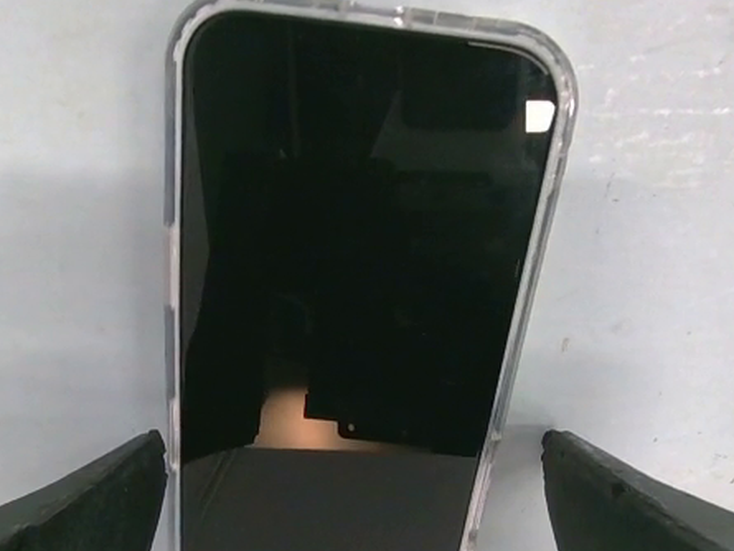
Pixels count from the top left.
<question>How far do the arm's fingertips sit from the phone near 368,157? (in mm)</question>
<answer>62 mm</answer>
